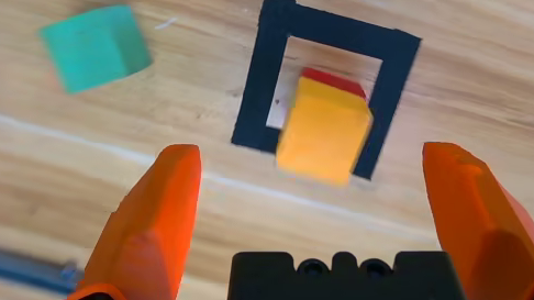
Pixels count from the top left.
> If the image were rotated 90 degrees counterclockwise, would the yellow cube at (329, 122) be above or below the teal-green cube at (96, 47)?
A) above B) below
A) above
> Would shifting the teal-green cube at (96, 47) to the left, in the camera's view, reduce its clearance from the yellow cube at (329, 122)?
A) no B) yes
A) no
